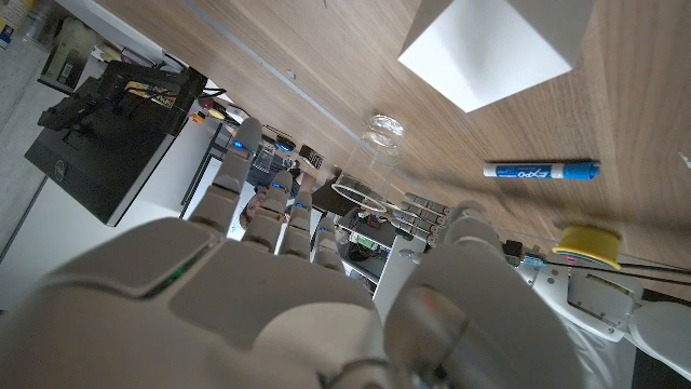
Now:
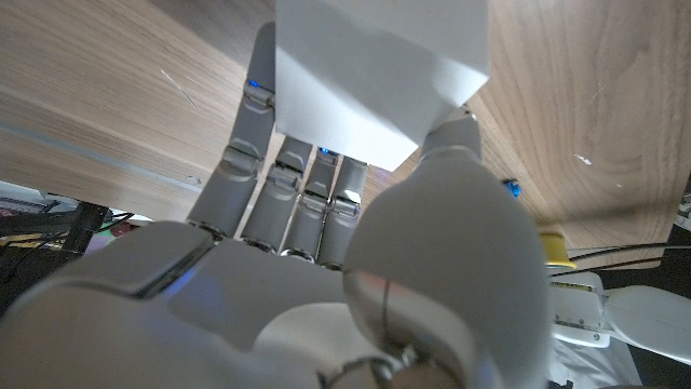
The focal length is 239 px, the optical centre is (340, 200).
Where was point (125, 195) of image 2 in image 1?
[227, 71]
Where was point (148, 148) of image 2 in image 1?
[266, 33]
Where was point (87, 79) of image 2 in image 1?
out of view
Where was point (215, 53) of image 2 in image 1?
out of view
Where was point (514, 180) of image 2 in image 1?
[596, 162]
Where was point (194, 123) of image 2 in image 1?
[316, 20]
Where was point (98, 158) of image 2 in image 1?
[222, 31]
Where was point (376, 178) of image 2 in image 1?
[455, 119]
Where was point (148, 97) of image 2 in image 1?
out of view
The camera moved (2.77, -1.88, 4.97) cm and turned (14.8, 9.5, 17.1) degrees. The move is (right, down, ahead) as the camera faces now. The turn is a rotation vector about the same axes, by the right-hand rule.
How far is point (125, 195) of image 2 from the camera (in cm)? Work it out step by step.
Same point in image 1: (227, 71)
Lens distortion: small, but non-square pixels can throw off triangulation
Depth ~ 41.6 cm
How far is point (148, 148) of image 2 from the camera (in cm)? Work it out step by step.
Same point in image 1: (266, 33)
Lens distortion: small, but non-square pixels can throw off triangulation
Depth ~ 27.2 cm
